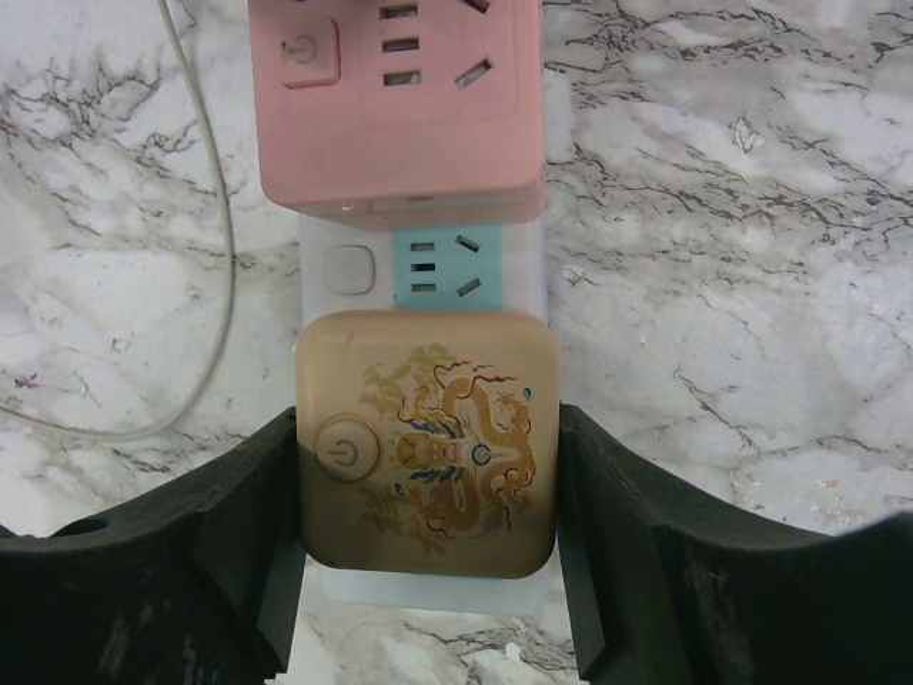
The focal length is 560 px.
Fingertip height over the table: 6 centimetres.
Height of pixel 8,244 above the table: 0 centimetres.
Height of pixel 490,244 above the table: 4 centimetres.
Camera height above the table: 20 centimetres.
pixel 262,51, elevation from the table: 9 centimetres.
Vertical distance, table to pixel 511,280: 3 centimetres.
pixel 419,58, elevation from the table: 9 centimetres.
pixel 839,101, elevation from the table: 0 centimetres.
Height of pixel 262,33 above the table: 9 centimetres.
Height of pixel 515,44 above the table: 9 centimetres.
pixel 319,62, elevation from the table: 9 centimetres.
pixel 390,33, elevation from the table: 9 centimetres.
